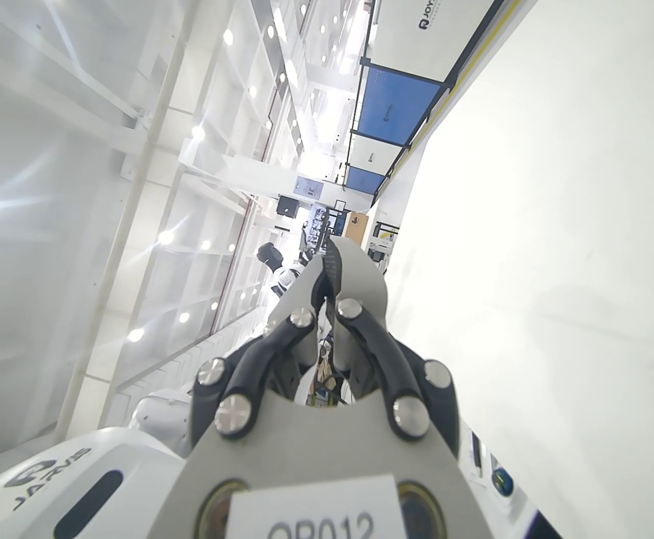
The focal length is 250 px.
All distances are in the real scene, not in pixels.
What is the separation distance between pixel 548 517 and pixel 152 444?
45.6 centimetres

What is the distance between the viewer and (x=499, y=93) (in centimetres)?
36.0

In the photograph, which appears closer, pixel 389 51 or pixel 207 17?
pixel 389 51

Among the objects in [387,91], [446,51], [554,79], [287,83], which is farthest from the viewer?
[287,83]

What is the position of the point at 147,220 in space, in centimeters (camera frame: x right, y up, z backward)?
(-379.8, 74.1, -467.3)

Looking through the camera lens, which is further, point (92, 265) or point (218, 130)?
point (218, 130)

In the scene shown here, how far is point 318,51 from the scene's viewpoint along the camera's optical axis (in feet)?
20.353

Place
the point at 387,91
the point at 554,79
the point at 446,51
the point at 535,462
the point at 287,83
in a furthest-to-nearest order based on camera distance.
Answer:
the point at 287,83 > the point at 387,91 > the point at 446,51 > the point at 554,79 > the point at 535,462

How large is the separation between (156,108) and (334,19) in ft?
16.193

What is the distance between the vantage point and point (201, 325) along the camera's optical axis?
6942 millimetres

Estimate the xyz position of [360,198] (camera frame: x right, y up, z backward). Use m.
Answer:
(0.704, 1.384, -5.452)

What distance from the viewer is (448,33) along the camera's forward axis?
6.863 ft

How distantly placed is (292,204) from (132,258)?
359.8cm

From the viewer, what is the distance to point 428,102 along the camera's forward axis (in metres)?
2.808

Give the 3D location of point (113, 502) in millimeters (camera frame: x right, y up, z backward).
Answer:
(-253, -285, -257)

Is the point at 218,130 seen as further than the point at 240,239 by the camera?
No

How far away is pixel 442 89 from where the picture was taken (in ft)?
8.557

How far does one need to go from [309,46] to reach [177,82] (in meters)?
3.592

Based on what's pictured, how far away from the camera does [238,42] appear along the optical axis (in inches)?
221.22

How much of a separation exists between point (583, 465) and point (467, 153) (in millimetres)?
430

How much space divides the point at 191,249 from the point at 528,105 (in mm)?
6693

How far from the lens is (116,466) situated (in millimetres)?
286

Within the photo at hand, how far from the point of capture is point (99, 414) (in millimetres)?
4680
